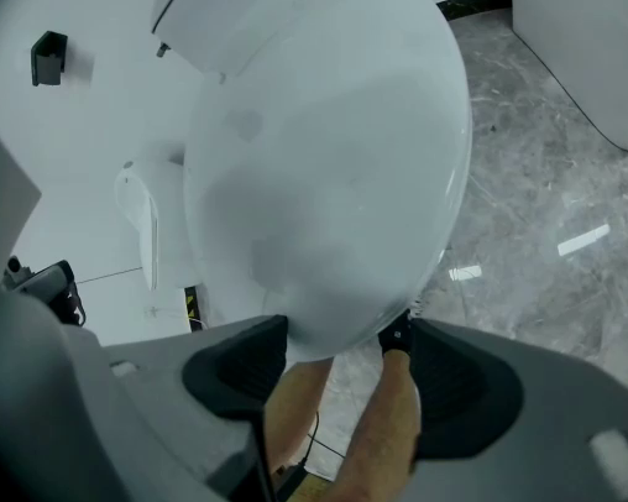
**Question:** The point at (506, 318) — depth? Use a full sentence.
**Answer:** The point at (506, 318) is at a depth of 12.3 in.

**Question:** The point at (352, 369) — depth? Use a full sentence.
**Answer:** The point at (352, 369) is at a depth of 23.6 in.

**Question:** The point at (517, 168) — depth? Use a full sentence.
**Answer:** The point at (517, 168) is at a depth of 10.3 in.

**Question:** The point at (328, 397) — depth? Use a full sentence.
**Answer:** The point at (328, 397) is at a depth of 26.6 in.

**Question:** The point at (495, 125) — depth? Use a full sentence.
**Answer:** The point at (495, 125) is at a depth of 10.9 in.

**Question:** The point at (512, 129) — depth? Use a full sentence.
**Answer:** The point at (512, 129) is at a depth of 9.8 in.

